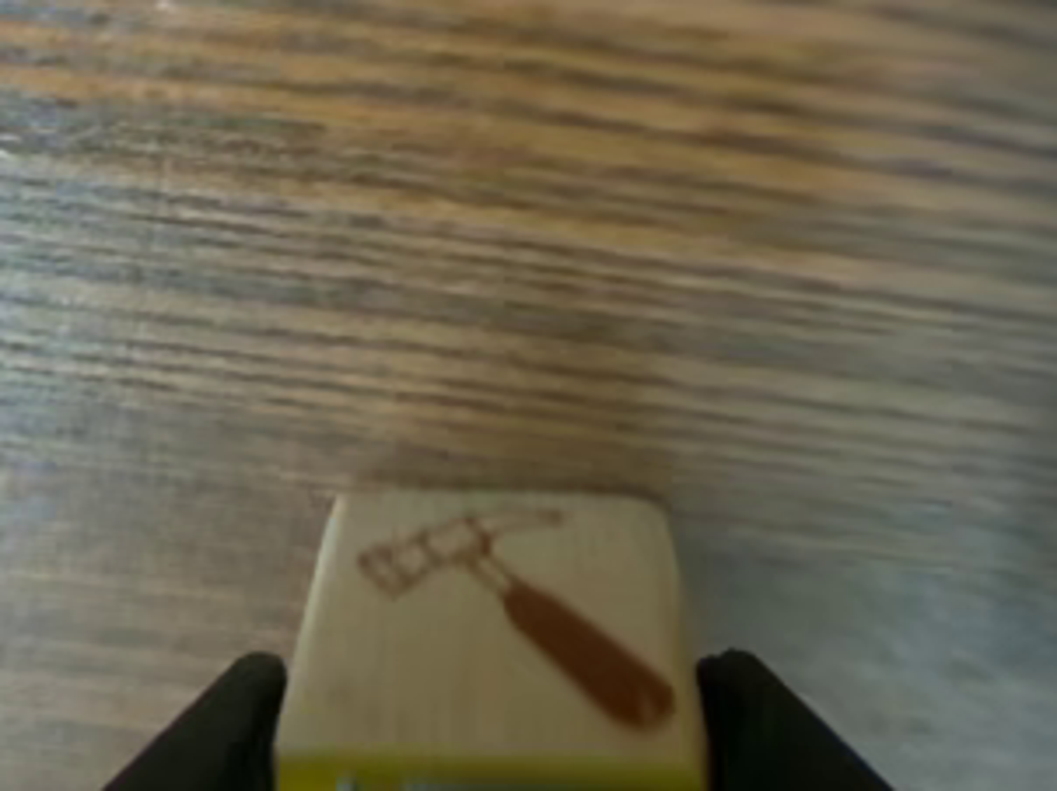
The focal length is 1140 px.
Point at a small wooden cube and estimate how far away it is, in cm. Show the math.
Location: (491, 729)
Opposite edges: (281, 714), (698, 714)
Apparent size = 698 - 281 = 417 px
True size ≈ 2.9 cm
Depth = focal length * true size / apparent size = 1140 * 2.9 / 417 = 7.9 cm
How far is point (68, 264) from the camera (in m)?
0.094
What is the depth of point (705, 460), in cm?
10.0
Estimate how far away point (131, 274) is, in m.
0.094
